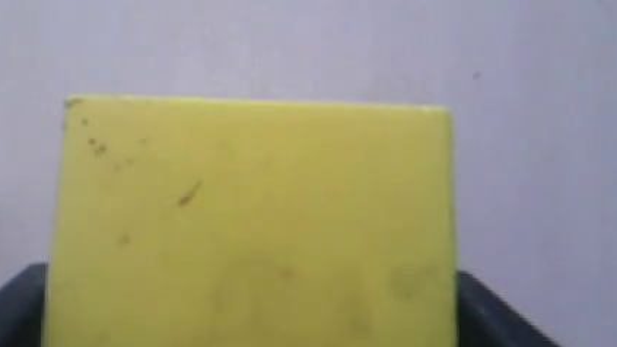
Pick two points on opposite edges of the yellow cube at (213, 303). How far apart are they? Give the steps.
True size: about 5.5 cm
Edges: (47, 303), (454, 303)
Size in the image = 454 - 47 = 407 px
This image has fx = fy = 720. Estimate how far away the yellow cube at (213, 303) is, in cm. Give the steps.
Depth = focal length * true size / size in the image = 720 * 5.5 / 407 = 9.7 cm
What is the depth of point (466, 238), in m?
0.242
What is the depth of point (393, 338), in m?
0.096
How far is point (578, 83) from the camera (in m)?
0.252
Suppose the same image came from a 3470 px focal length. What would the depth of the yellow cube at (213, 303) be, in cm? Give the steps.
Depth = focal length * true size / size in the image = 3470 * 5.5 / 407 = 46.9 cm
